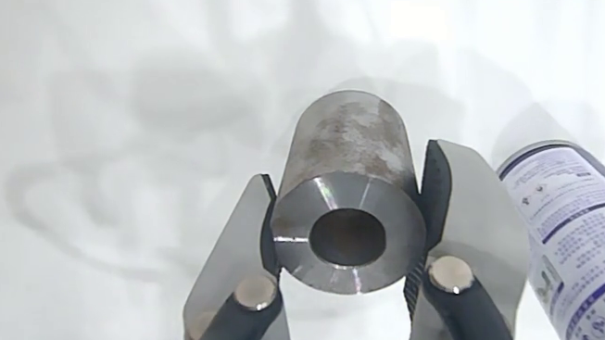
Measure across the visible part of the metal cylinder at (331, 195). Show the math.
Physical size ≈ 3.3 cm
Edge pixels: (274, 206), (415, 180)
Size in the image = √((415 - 274)² + (206 - 180)²) = 143 px
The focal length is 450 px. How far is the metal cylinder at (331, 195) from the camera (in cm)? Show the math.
Distance = focal length × physical size / size in the image = 450 × 3.3 / 143 = 10.4 cm
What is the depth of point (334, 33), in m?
0.148
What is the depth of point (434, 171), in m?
0.110
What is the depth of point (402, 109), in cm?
16.2
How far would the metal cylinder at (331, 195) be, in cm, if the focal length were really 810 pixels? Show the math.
Distance = focal length × physical size / size in the image = 810 × 3.3 / 143 = 18.7 cm
